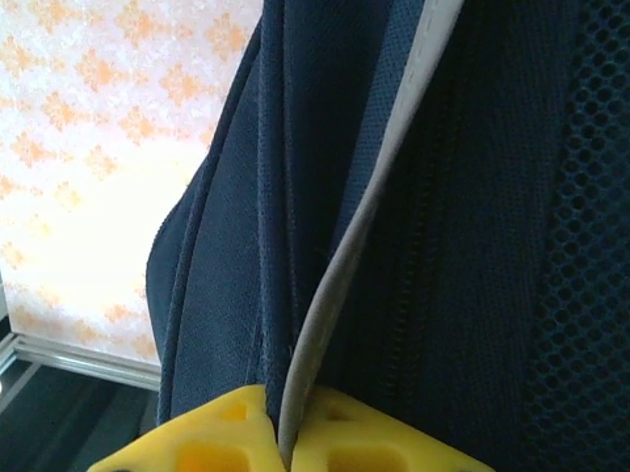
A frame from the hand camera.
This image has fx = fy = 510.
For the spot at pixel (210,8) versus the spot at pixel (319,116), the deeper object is the spot at pixel (210,8).
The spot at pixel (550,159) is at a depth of 9.0cm.
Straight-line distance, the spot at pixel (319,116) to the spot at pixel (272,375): 5.1cm.
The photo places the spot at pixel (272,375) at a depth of 8.3cm.
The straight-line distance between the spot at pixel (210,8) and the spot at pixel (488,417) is 65.1cm.
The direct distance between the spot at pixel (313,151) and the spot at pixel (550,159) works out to 4.3cm.
